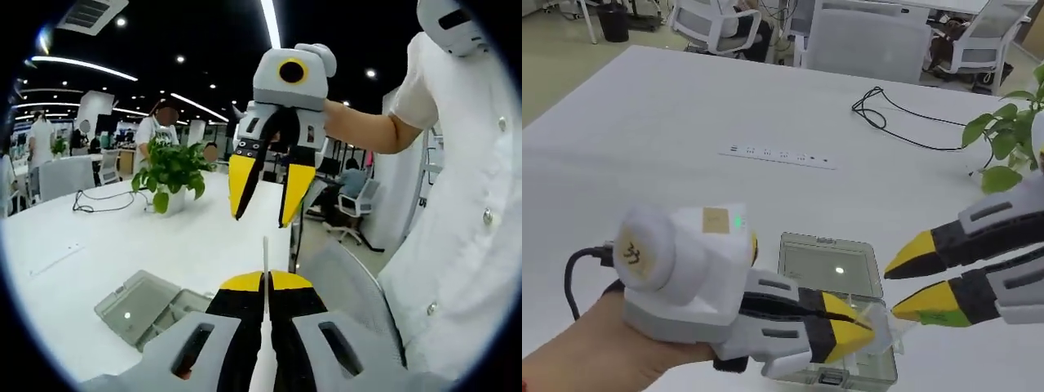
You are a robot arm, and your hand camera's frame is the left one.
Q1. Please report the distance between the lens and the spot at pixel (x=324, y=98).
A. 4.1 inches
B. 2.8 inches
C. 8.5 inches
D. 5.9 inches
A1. D

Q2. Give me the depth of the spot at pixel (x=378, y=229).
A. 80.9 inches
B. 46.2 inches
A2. A

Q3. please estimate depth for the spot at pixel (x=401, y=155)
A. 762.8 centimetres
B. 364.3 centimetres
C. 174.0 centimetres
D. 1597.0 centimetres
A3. C

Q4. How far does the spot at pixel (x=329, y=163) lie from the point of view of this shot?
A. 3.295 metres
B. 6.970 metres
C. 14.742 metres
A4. A

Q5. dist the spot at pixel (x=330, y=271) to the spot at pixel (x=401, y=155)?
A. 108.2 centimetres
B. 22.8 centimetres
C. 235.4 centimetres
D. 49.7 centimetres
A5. C

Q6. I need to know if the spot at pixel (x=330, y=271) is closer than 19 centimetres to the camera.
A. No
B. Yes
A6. A

